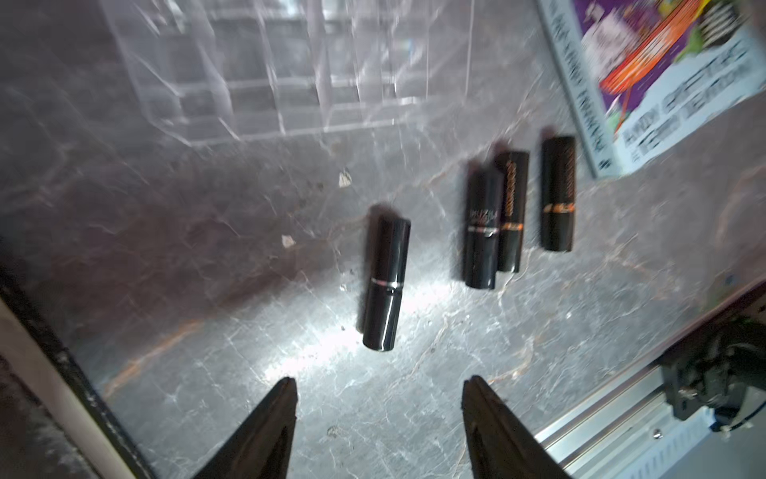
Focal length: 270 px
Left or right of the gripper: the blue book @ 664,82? right
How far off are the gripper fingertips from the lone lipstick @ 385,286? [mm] 68
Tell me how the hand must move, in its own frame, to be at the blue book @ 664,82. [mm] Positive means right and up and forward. 213, 94, 166
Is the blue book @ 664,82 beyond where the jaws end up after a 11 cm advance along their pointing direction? yes
